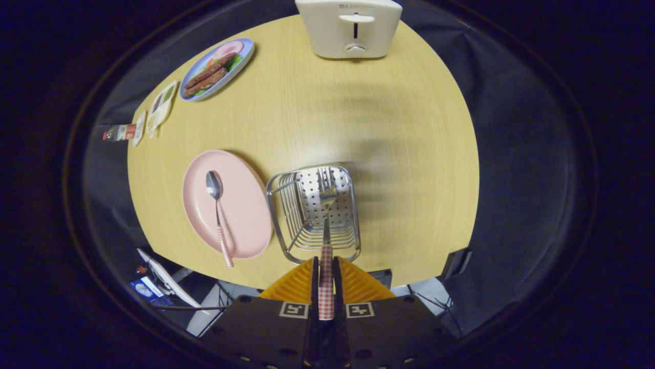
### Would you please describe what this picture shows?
A gripper holds a utensil with a checked handle over a metal basket on a pale wooden table, with a spoon on a pink plate, a plate of food and a white toaster nearby.

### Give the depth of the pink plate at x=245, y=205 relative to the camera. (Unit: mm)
234

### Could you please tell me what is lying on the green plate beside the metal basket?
The plate beside the metal basket is pink rather than green, and a spoon is lying on it.

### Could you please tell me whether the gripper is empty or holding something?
Holding something

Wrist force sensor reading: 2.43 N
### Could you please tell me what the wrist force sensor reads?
The wrist force sensor reads 2.43 N.

